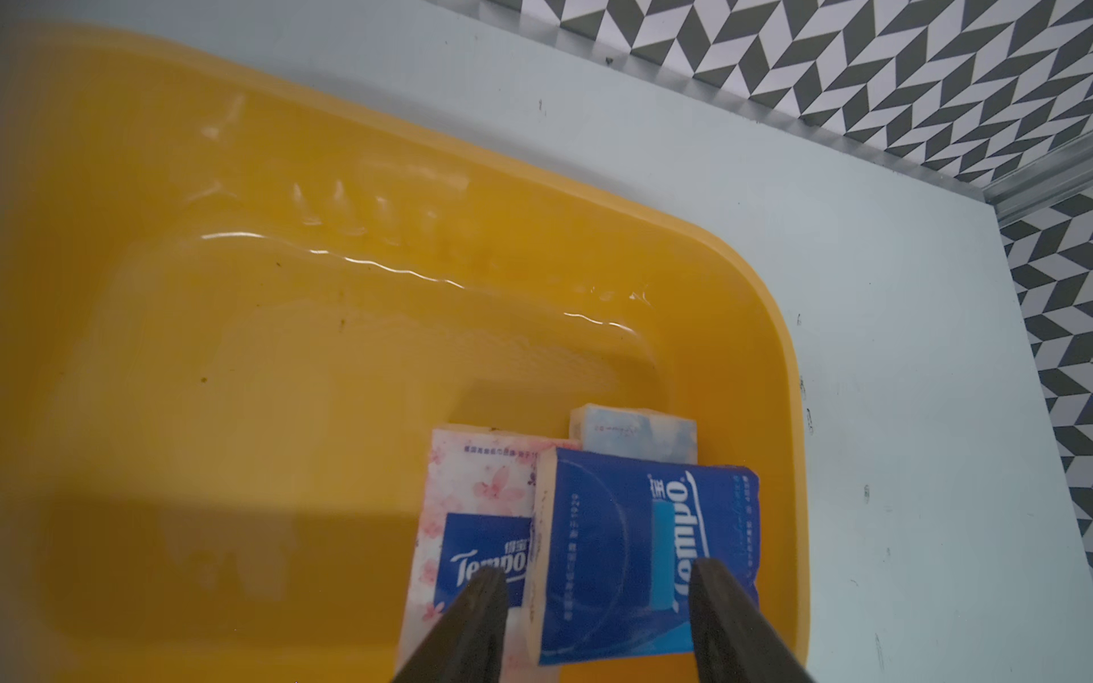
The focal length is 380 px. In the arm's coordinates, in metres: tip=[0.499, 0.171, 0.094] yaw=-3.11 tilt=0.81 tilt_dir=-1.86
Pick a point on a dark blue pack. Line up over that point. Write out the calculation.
Dark blue pack: pixel (610, 519)
Spot straight below the gripper: (555, 556)
Offset right in the picture ≈ 0.017 m
Offset up in the picture ≈ 0.009 m
Picture right, in the arm's axes = (cos(yaw), sin(yaw)) = (cos(-3.11), sin(-3.11)) = (-1.000, -0.032)
Picture up, in the arm's axes = (-sin(yaw), cos(yaw)) = (0.032, -1.000)
Move = offset right × picture right + offset up × picture up = 0.017 × (-1.000, -0.032) + 0.009 × (0.032, -1.000) = (-0.017, -0.010) m
Goal = tip + move = (0.499, 0.171) + (-0.017, -0.010) = (0.482, 0.161) m
Distance to move = √((-0.017)² + (-0.010)²) = 0.01972 m
Lined up to begin with (within 0.02 m)? 0.01972 < 0.02, so yes
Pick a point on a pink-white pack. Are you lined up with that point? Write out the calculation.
Pink-white pack: pixel (473, 502)
Spot straight below the gripper: (555, 556)
Offset right in the picture ≈ -0.023 m
Offset up in the picture ≈ 0.014 m
Picture right, in the arm's axes = (cos(yaw), sin(yaw)) = (cos(-3.11), sin(-3.11)) = (-1.000, -0.032)
Picture up, in the arm's axes = (-sin(yaw), cos(yaw)) = (0.032, -1.000)
Move = offset right × picture right + offset up × picture up = -0.023 × (-1.000, -0.032) + 0.014 × (0.032, -1.000) = (0.023, -0.013) m
Goal = tip + move = (0.499, 0.171) + (0.023, -0.013) = (0.522, 0.158) m
Distance to move = √(0.023² + (-0.013)²) = 0.026 m
Lined up (within 0.02 m)? 0.026 ≥ 0.02, so no
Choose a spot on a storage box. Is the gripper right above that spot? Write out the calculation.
Storage box: pixel (237, 365)
Spot straight below the gripper: (555, 556)
Offset right in the picture ≈ -0.109 m
Offset up in the picture ≈ 0.056 m
Picture right, in the arm's axes = (cos(yaw), sin(yaw)) = (cos(-3.11), sin(-3.11)) = (-1.000, -0.032)
Picture up, in the arm's axes = (-sin(yaw), cos(yaw)) = (0.032, -1.000)
Move = offset right × picture right + offset up × picture up = -0.109 × (-1.000, -0.032) + 0.056 × (0.032, -1.000) = (0.111, -0.053) m
Goal = tip + move = (0.499, 0.171) + (0.111, -0.053) = (0.610, 0.118) m
Distance to move = √(0.111² + (-0.053)²) = 0.123 m
Lined up (within 0.02 m)? 0.123 ≥ 0.02, so no
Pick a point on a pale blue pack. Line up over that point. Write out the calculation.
Pale blue pack: pixel (636, 433)
Spot straight below the gripper: (555, 556)
Offset right in the picture ≈ 0.041 m
Offset up in the picture ≈ 0.038 m
Picture right, in the arm's axes = (cos(yaw), sin(yaw)) = (cos(-3.11), sin(-3.11)) = (-1.000, -0.032)
Picture up, in the arm's axes = (-sin(yaw), cos(yaw)) = (0.032, -1.000)
Move = offset right × picture right + offset up × picture up = 0.041 × (-1.000, -0.032) + 0.038 × (0.032, -1.000) = (-0.040, -0.039) m
Goal = tip + move = (0.499, 0.171) + (-0.040, -0.039) = (0.459, 0.132) m
Distance to move = √((-0.040)² + (-0.039)²) = 0.056 m
Lined up to begin with (within 0.02 m)? 0.056 ≥ 0.02, so no
